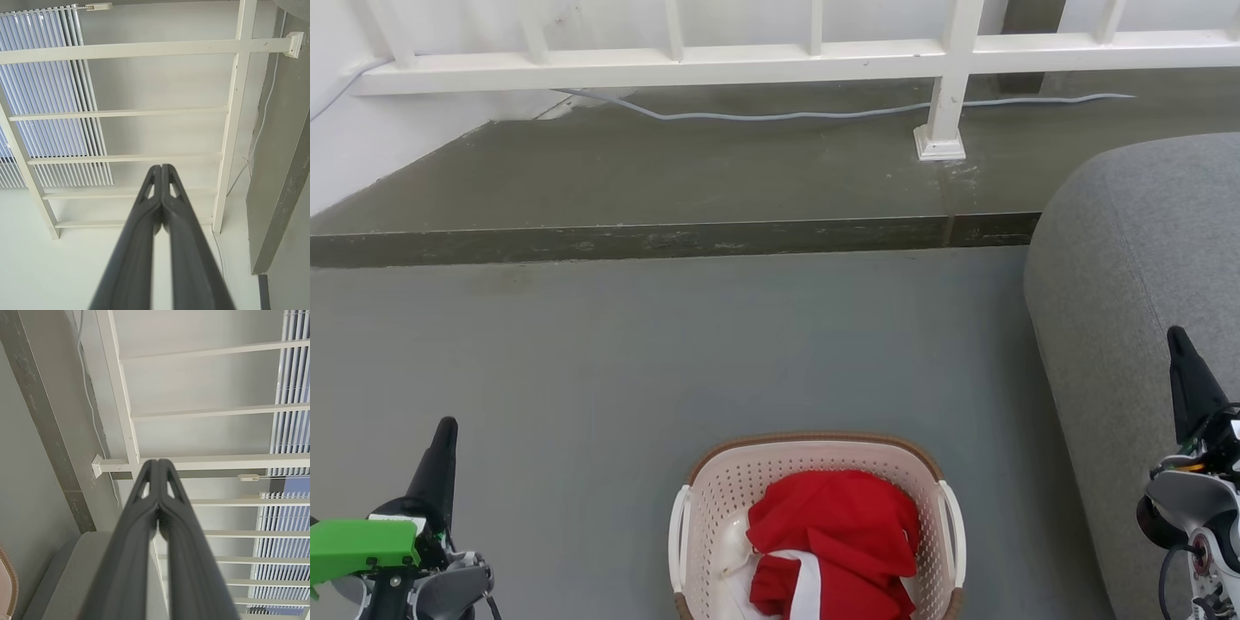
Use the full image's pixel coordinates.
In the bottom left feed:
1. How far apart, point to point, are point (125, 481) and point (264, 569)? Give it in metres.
0.827 metres
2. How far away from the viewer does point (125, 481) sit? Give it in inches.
48.1 inches
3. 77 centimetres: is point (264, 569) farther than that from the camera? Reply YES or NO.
YES
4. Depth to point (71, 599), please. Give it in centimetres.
60.2 centimetres
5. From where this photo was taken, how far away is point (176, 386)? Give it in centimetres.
100.0 centimetres
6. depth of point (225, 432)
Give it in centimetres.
110.0 centimetres
